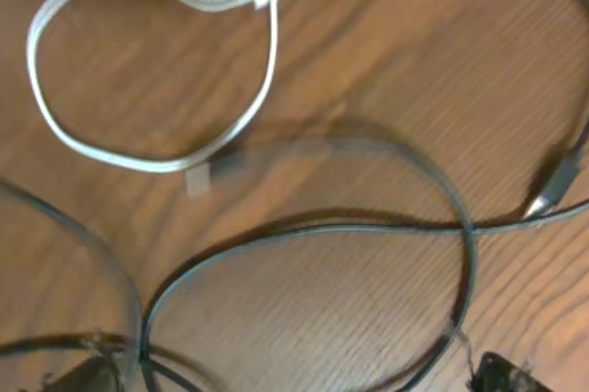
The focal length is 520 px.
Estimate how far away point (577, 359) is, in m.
0.295
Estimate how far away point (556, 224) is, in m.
0.292
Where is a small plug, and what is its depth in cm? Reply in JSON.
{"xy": [562, 176], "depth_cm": 28.7}
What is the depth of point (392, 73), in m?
0.282
